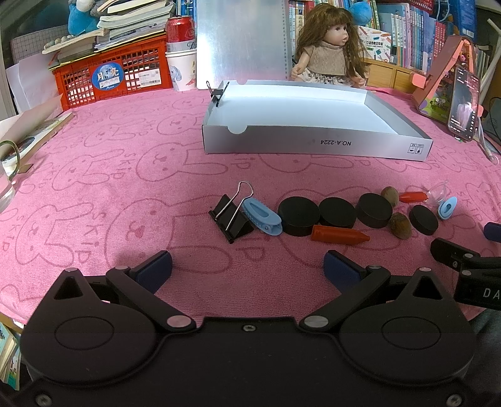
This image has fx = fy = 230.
Prompt: Putting the small binder clip at (216, 93) and the orange crayon in a lunchbox without changing their sideways order in the image, on which side does the small binder clip at (216, 93) end up: right or left?
Response: Left.

Prompt: After rotating this photo by 360 degrees, is the blue hair clip at (263, 218) to the right or left of the orange crayon?
Response: Left.

Prompt: If the picture were mirrored top-to-bottom, would the orange crayon then sit nearer the bottom edge than the small binder clip at (216, 93)?
Response: No.

